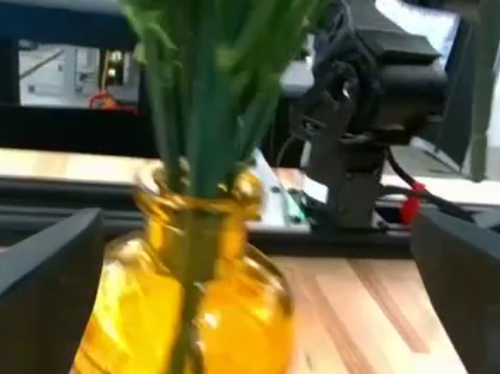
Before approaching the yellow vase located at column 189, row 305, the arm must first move 1.7 centimeters left and 1.8 centimeters down.
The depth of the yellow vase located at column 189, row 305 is 11.1 centimeters.
